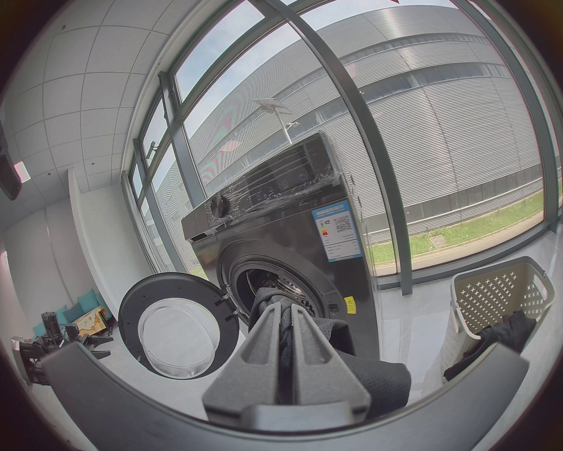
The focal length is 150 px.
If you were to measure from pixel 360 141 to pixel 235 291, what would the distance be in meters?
0.918

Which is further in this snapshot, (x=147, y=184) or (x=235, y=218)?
(x=147, y=184)

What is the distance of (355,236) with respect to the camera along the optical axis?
25.6 cm

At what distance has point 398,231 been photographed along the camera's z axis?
640 millimetres

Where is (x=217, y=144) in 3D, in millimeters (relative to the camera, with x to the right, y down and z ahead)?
(-562, -702, 1179)

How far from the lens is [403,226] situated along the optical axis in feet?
2.041

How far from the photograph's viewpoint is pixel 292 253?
0.334 metres

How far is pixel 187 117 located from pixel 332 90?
4.938 feet

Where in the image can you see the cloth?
[284,329]

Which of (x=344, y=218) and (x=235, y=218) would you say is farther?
(x=235, y=218)

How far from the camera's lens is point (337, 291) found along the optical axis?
0.311 metres

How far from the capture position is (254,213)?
1.089 feet

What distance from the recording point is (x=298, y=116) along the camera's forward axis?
2.654ft

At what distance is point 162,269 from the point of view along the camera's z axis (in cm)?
278.8

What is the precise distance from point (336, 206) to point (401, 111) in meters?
0.830

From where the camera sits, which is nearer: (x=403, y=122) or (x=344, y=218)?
(x=344, y=218)

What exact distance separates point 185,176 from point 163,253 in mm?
2216

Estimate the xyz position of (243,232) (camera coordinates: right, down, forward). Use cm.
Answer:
(-9.5, 1.9, 37.4)
